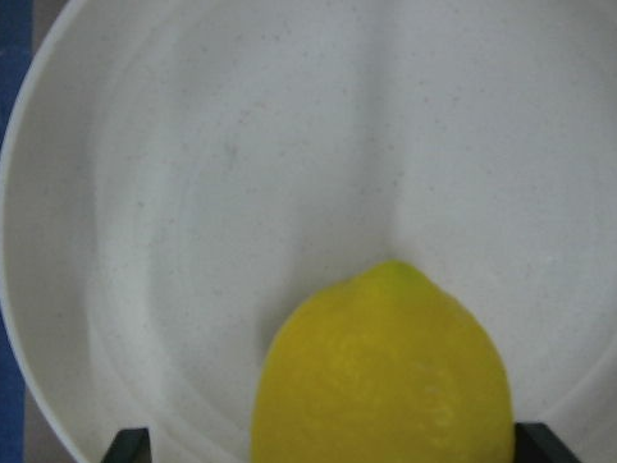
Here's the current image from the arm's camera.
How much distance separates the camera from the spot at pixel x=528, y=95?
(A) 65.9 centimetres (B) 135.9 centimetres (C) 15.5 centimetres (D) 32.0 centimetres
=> C
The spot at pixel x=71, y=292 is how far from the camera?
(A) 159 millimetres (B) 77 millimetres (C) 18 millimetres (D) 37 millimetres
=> A
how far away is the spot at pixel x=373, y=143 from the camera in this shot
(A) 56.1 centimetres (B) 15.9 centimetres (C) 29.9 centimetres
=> B
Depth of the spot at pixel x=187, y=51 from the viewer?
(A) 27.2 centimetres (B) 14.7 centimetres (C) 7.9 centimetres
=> B
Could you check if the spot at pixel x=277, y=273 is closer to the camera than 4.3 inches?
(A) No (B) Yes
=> A
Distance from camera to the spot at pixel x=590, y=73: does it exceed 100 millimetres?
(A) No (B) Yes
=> B
